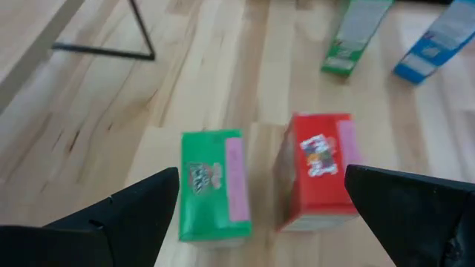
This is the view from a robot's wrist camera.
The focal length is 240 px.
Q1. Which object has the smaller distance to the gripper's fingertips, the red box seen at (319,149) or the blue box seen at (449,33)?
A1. red box

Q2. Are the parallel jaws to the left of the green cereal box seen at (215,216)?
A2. No

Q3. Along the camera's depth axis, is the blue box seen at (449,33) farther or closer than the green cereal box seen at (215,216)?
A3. farther

